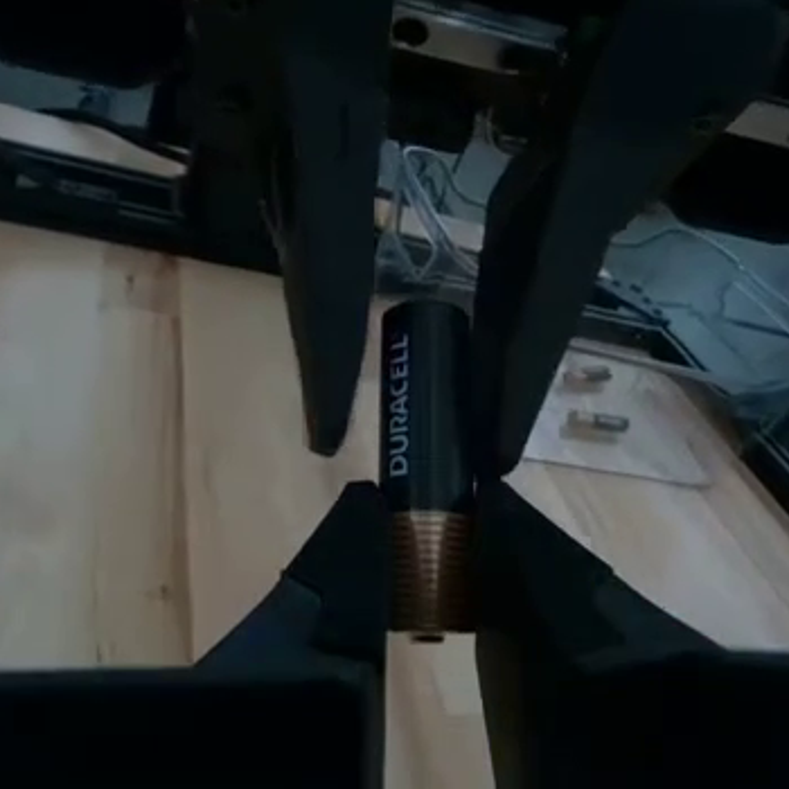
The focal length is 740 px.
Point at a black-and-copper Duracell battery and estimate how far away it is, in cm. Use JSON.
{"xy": [424, 474], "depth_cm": 10.3}
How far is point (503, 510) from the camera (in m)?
0.093
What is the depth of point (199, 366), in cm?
38.5
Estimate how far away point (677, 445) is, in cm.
48.9
